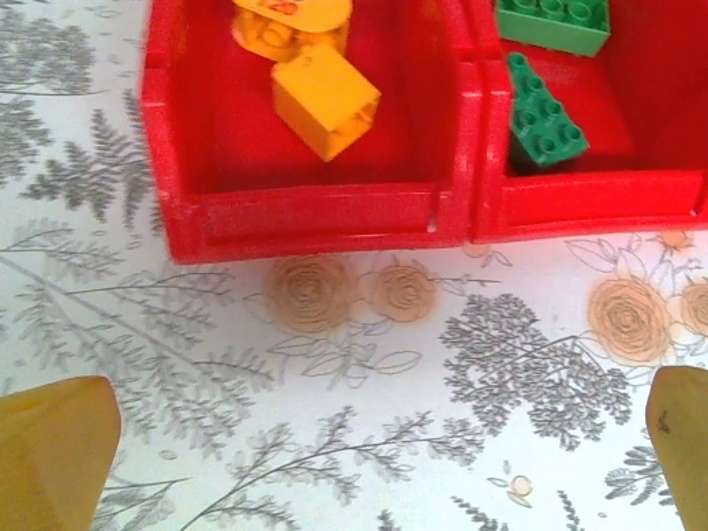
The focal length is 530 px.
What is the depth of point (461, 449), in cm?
21.4
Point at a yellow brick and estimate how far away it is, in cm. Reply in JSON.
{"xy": [322, 97], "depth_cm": 23.8}
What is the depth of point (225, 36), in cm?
28.2
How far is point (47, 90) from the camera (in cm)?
26.4
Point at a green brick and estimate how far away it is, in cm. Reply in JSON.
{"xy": [540, 12], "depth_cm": 29.4}
